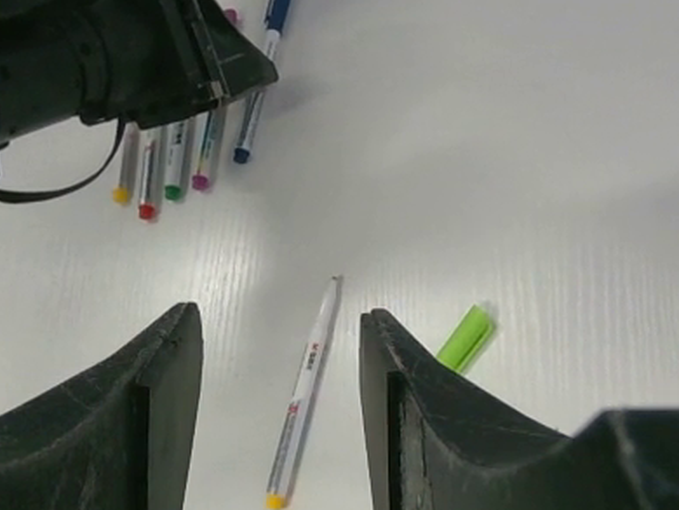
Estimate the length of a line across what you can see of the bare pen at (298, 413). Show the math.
Real size ~ 12.9 cm
Edges: (274, 508), (333, 277)
Size in pixels = sqrt((333 - 274)**2 + (508 - 277)**2) = 238 px
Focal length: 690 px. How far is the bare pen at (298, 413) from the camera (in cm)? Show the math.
Depth = focal length * real size / size in pixels = 690 * 12.9 / 238 = 37.4 cm
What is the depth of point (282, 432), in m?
0.372
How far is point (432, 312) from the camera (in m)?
0.368
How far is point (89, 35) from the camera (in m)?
0.335
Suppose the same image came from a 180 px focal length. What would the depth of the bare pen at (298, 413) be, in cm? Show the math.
Depth = focal length * real size / size in pixels = 180 * 12.9 / 238 = 9.8 cm
